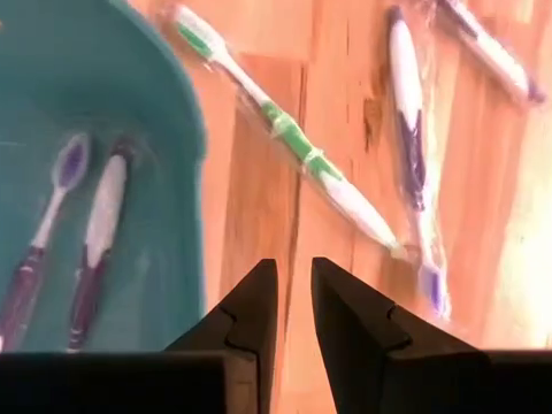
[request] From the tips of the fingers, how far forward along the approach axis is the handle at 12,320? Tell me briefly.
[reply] About 7.3cm, forward only.
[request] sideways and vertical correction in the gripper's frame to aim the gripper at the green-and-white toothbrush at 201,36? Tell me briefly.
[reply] Move 4.4cm left and 7.2cm up.
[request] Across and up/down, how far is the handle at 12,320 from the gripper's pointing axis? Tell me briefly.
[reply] Go 14.9cm left and 7.4cm down.
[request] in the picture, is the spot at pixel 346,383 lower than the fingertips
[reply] Yes.
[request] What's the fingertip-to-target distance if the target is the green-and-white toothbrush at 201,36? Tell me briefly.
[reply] approx 15.1cm
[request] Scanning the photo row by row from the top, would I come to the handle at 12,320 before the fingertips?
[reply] No.
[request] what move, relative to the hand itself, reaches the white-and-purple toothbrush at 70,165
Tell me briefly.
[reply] Travel 11.4cm left, 0.7cm up and 9.9cm forward.
